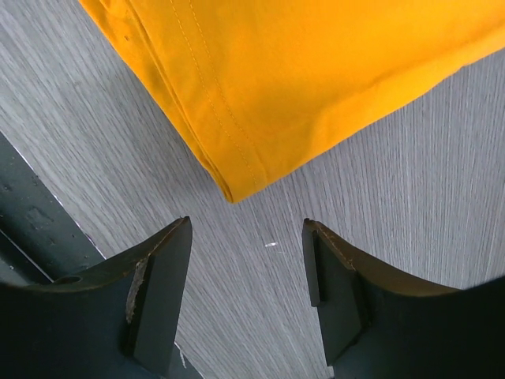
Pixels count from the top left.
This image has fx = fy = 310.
### How much lateral travel brings the tool tip in line with the orange cloth located at 262,83?
0.7 cm right

### How far must you still advance to be level with the orange cloth located at 262,83?
5.1 cm

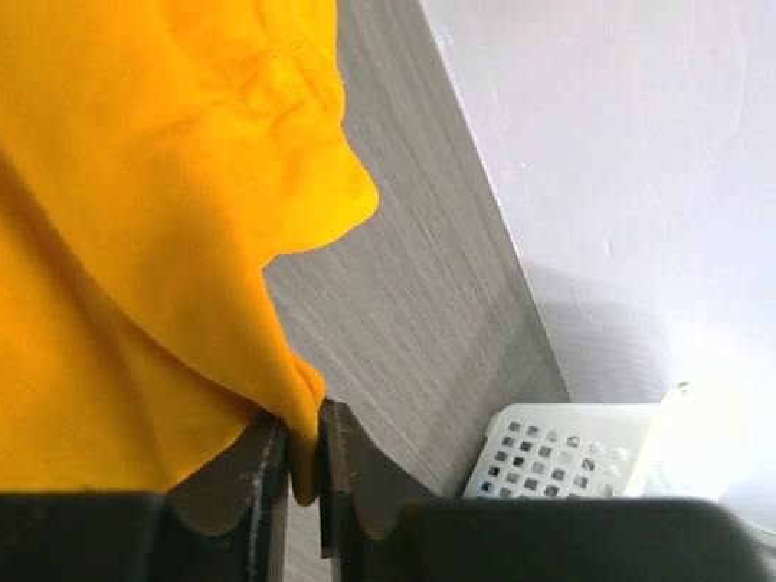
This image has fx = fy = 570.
### How much lateral travel brings the tool tip in line with the orange cloth located at 87,172?
6.3 cm left

### How far must you still advance to be level with the orange cloth located at 87,172?
5.8 cm

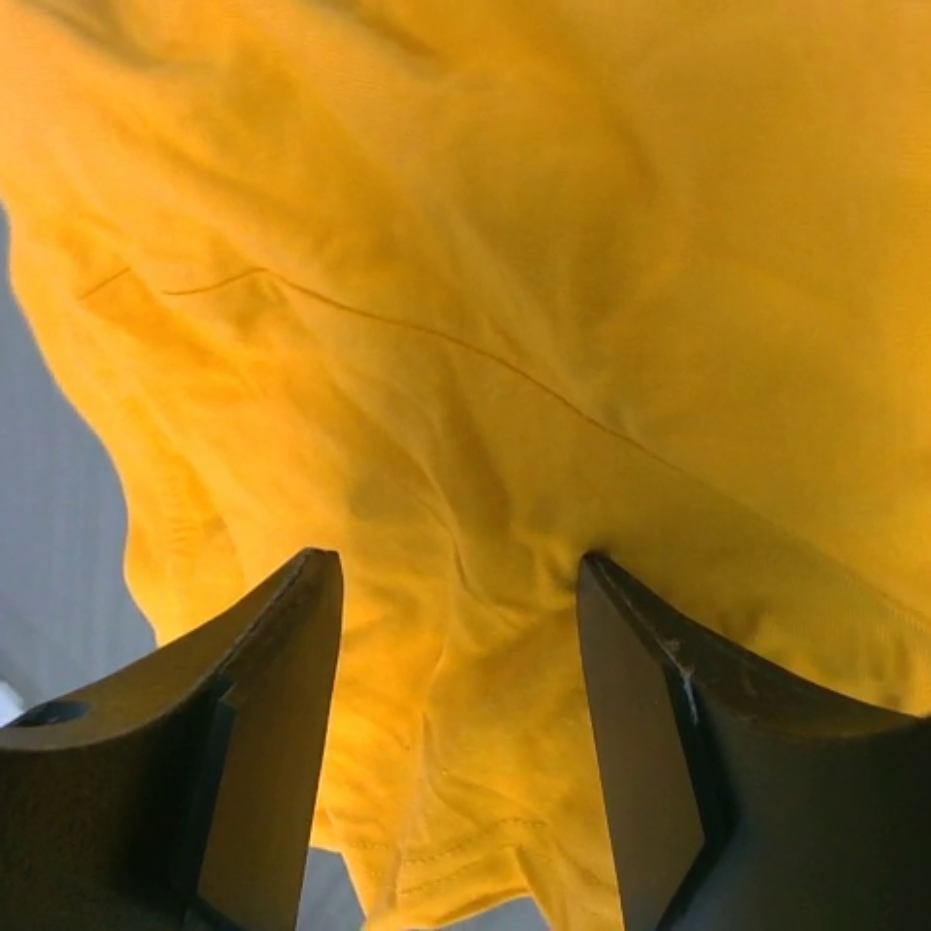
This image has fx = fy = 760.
### How far must you still advance to be level with the cloth located at 458,295?
3.1 cm

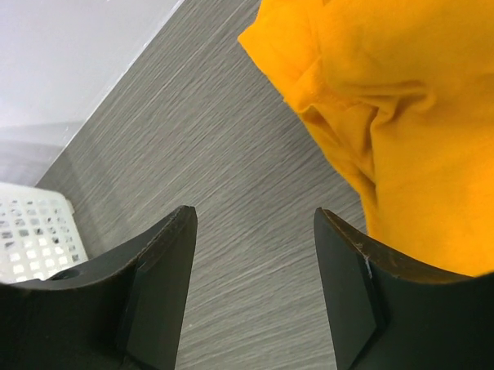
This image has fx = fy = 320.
### How far must you still advance to be level with the basket located at 41,242?
6.0 cm

